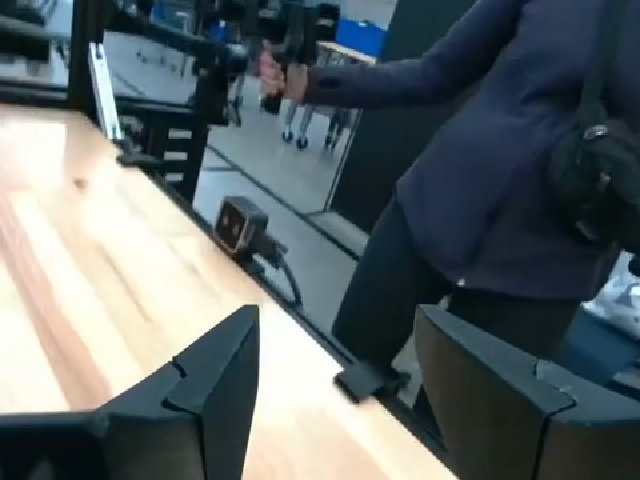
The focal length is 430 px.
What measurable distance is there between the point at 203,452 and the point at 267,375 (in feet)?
0.832

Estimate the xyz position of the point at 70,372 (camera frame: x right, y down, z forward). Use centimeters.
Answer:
(-15.0, 8.0, 24.9)

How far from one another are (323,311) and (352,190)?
46.61 inches

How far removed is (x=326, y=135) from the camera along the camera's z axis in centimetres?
484.2

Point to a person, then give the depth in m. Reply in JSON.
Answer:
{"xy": [508, 174], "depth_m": 0.562}

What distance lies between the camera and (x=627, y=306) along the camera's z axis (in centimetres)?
126.8

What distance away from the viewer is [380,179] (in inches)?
111.38

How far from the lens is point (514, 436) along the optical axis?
0.067 m

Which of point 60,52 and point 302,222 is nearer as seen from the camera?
point 60,52

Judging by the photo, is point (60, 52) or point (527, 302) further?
point (60, 52)

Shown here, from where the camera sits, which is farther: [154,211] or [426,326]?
[154,211]

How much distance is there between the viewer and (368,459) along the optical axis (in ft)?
0.883

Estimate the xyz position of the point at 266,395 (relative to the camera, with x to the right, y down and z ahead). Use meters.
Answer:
(-0.037, 0.105, 0.288)

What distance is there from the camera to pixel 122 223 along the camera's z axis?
0.418 metres

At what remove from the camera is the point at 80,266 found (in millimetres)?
339

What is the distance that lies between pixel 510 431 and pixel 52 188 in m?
0.481

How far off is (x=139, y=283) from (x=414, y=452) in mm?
242

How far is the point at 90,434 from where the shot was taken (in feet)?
0.110
